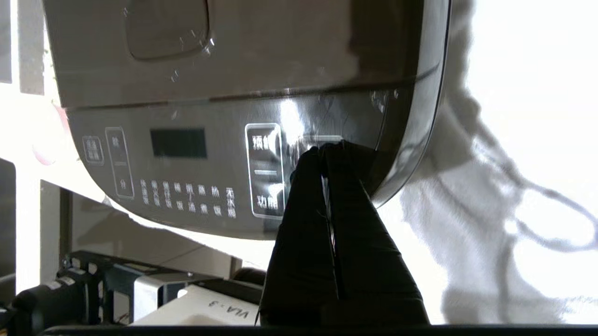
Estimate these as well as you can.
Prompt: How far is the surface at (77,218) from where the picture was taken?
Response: 26.6in

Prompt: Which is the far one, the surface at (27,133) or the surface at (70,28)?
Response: The surface at (27,133)

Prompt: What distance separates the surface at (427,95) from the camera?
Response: 5.0in

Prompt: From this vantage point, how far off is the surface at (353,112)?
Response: 4.6in

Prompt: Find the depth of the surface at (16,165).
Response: 23.8in

